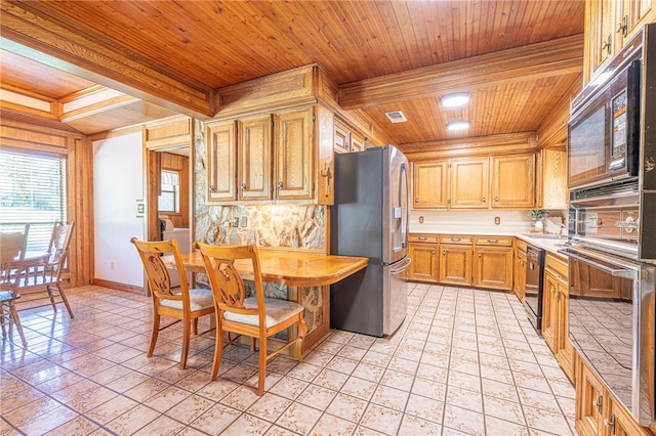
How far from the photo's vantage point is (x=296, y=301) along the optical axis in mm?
2604

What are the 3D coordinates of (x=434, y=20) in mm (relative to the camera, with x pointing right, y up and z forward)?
(754, 1403, 2053)

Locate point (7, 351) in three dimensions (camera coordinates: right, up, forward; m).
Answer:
(-2.85, -1.19, 2.57)

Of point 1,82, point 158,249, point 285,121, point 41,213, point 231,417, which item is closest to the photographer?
point 231,417

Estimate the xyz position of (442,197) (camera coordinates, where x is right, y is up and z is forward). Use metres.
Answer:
(2.10, 0.39, 5.31)

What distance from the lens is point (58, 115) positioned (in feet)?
13.8

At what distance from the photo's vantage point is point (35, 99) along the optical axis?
398cm

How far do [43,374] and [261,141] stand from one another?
8.54ft

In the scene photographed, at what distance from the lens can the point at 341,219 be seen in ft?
10.0

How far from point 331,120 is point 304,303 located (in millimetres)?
1855

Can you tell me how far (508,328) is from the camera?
3.16 metres

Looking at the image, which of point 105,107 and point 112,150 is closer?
point 105,107

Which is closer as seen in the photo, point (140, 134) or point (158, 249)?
point (158, 249)

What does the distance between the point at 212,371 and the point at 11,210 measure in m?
4.26

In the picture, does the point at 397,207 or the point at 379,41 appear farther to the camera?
the point at 397,207

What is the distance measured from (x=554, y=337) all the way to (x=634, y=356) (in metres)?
1.82

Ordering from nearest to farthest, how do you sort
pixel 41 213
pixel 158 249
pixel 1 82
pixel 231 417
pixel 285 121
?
1. pixel 231 417
2. pixel 158 249
3. pixel 285 121
4. pixel 1 82
5. pixel 41 213

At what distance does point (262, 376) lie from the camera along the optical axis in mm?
1971

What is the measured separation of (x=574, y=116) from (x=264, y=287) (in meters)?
2.57

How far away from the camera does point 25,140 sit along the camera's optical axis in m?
4.18

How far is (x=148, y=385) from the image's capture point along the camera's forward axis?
6.76 feet

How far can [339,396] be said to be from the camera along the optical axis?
6.40 ft

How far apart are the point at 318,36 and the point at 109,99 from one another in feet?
9.97
